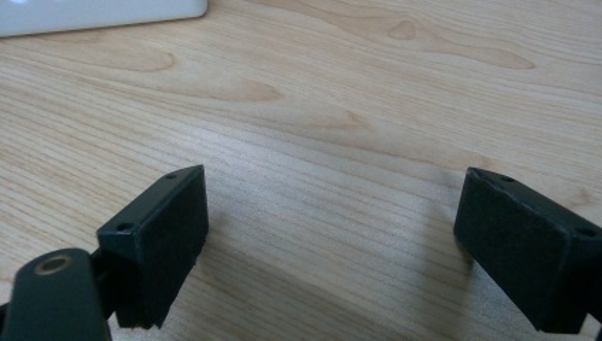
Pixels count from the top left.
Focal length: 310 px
distance from camera to pixel (462, 262) - 4 in
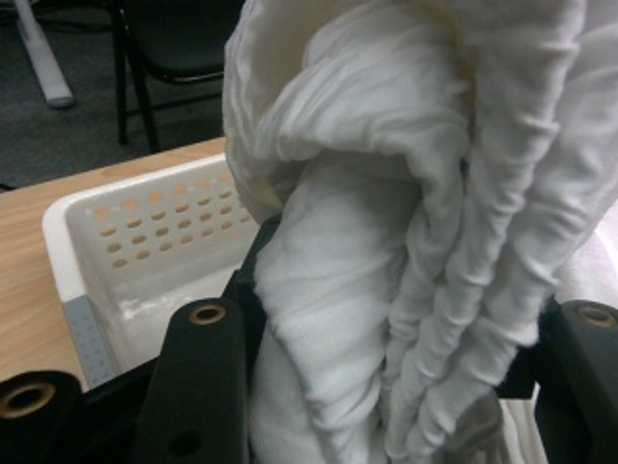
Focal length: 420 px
distance from camera to pixel (197, 236) - 12 in
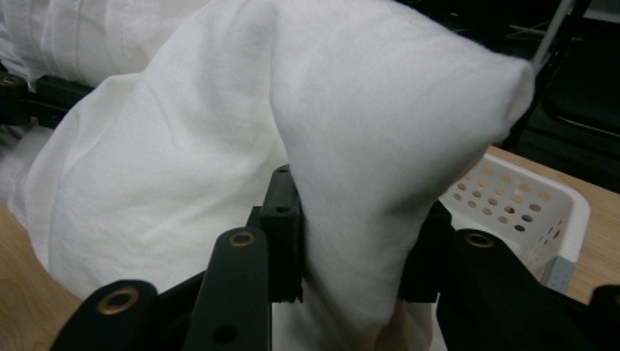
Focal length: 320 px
distance from camera to pixel (53, 176) - 6 in
